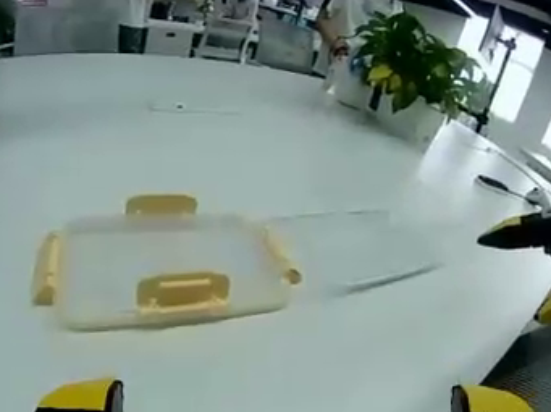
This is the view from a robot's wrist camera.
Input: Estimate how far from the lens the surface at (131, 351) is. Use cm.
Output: 18.2 cm.
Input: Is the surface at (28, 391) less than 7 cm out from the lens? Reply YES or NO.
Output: NO.
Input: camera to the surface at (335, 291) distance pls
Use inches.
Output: 10.9 in.
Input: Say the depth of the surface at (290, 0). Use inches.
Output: 149.1 in.
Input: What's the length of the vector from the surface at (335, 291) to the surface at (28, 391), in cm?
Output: 24.0 cm.
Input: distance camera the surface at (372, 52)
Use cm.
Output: 82.5 cm.
